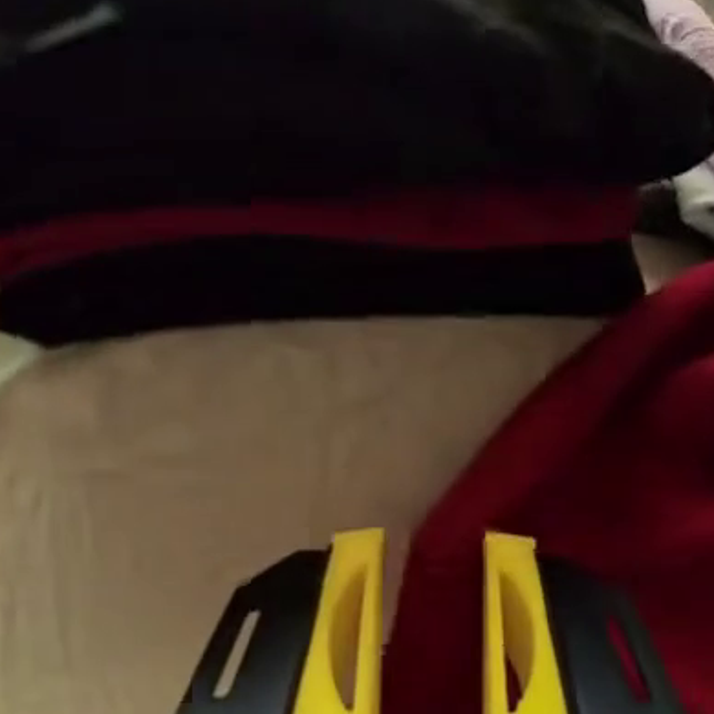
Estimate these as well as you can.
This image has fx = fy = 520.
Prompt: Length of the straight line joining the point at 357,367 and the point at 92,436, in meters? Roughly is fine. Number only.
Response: 0.13

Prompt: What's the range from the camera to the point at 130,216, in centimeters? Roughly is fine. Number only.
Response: 21

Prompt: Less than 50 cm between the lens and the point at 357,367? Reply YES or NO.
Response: YES

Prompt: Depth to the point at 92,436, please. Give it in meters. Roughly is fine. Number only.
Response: 0.23

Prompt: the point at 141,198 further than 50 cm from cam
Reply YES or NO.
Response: NO

